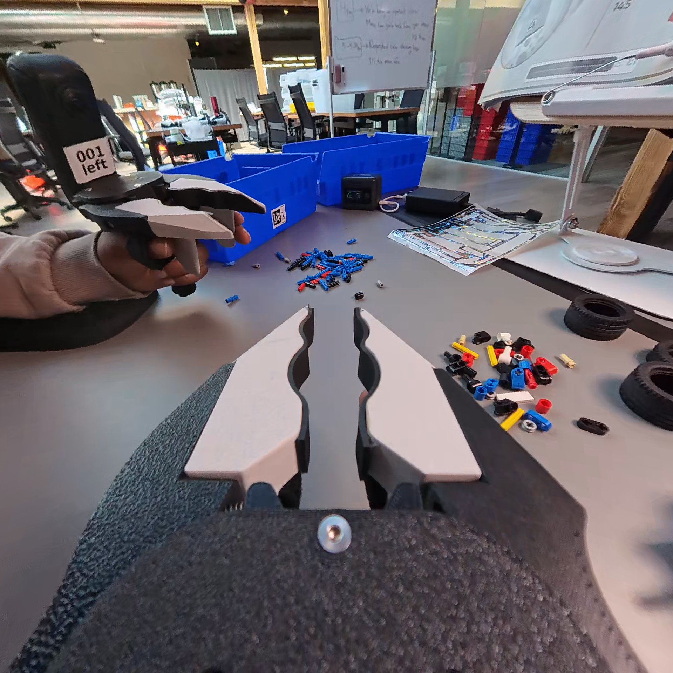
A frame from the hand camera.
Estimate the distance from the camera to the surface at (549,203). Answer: 2.60 m
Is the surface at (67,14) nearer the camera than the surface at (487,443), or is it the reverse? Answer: the surface at (487,443)
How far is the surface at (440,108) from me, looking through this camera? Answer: 4.73 m
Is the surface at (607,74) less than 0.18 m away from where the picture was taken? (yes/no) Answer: no
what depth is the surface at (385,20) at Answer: 2.27 m
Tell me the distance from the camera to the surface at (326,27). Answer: 4.20 m
